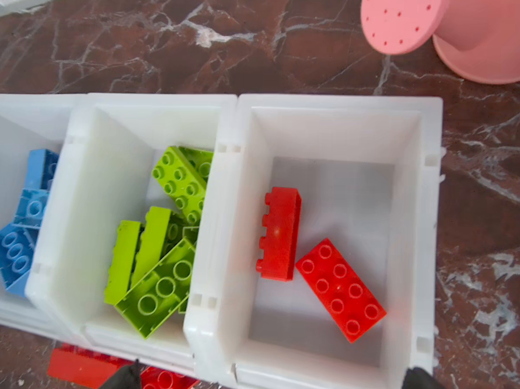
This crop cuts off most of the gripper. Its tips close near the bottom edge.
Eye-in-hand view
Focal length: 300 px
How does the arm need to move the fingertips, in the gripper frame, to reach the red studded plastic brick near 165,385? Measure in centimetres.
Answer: left: 7.5 centimeters, down: 12.6 centimeters, forward: 8.6 centimeters
